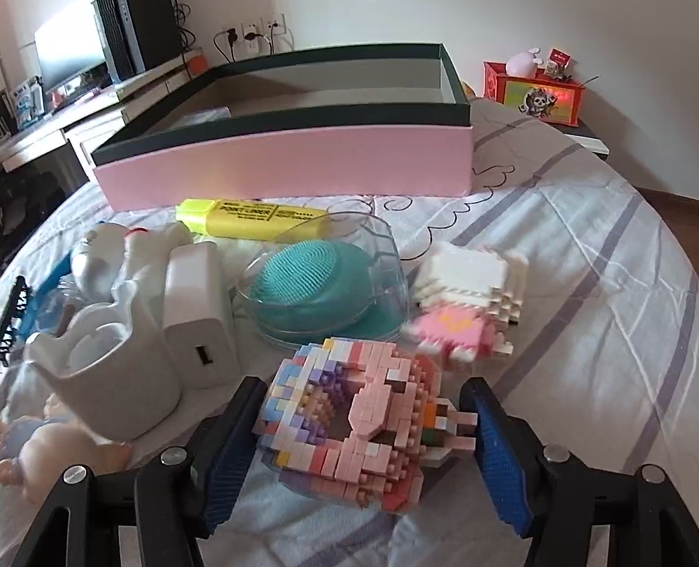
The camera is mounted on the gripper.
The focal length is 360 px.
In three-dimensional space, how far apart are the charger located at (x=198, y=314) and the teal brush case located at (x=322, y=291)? About 4.6 cm.
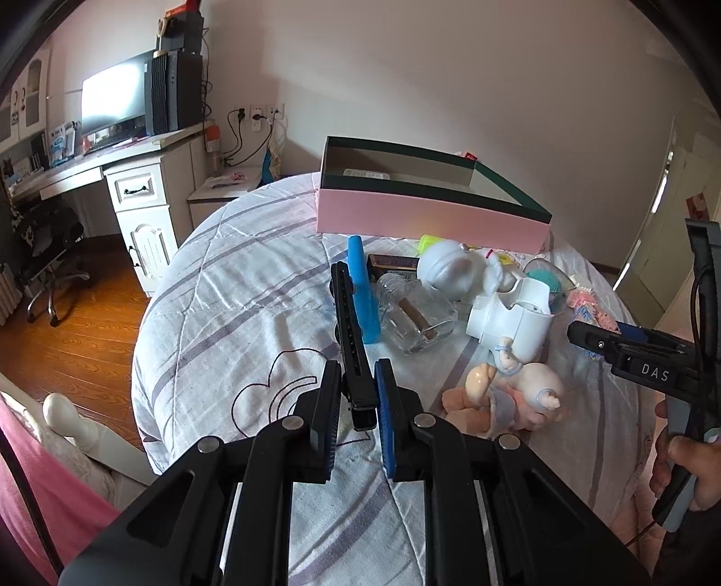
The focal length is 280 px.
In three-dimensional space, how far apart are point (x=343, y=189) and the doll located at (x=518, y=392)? About 21.0 cm.
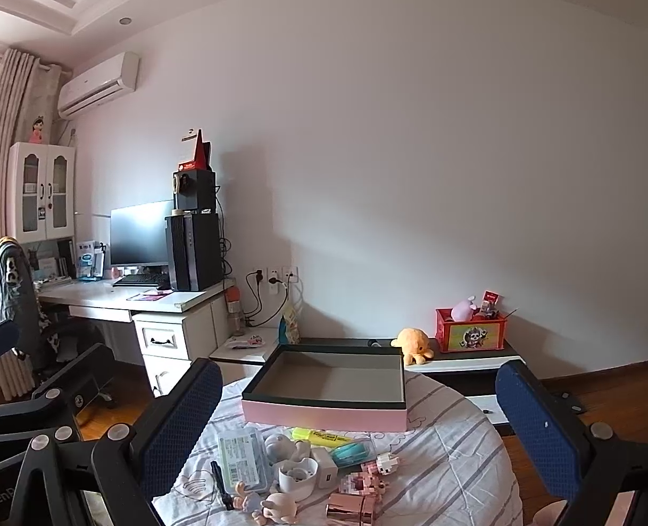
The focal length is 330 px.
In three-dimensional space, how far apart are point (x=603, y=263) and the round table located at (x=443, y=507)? About 187.4 cm.
